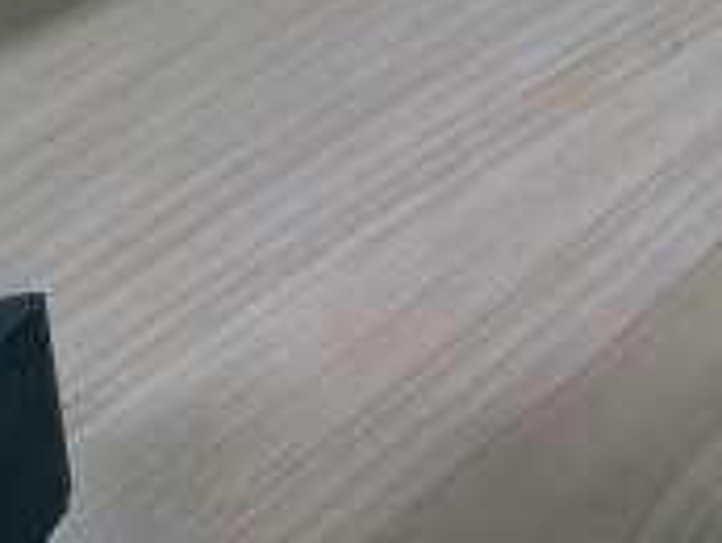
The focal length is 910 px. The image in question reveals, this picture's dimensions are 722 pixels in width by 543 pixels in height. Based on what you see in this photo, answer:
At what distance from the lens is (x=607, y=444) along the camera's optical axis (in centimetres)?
12.2

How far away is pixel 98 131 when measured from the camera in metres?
0.180

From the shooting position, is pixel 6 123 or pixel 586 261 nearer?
pixel 586 261

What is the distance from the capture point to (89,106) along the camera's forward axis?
0.185 m

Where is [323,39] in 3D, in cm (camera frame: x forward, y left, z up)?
(18.7, 0.7, 4.7)

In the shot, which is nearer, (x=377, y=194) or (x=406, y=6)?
(x=377, y=194)

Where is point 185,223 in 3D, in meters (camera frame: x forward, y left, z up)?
(0.161, 0.031, 0.008)

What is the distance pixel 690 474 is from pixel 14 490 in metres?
0.083

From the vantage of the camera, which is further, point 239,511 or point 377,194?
point 377,194

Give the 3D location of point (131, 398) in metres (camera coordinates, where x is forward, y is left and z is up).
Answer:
(0.140, 0.035, -0.019)

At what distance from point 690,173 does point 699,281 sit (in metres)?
0.023

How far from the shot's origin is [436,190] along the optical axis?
0.156 meters

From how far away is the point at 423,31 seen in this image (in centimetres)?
18.4

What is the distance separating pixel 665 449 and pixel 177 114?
11.1 cm

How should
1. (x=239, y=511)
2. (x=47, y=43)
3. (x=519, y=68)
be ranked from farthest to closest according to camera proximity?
1. (x=47, y=43)
2. (x=519, y=68)
3. (x=239, y=511)

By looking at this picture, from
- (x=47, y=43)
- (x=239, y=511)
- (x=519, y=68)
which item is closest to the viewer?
(x=239, y=511)

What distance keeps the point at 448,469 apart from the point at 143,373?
0.165 ft

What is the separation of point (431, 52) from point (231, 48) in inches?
1.67

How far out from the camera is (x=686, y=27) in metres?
0.172

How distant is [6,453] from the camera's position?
77mm

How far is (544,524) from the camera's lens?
0.117 meters

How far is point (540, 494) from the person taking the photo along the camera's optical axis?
11.9 centimetres

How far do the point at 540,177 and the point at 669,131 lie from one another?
0.081 feet
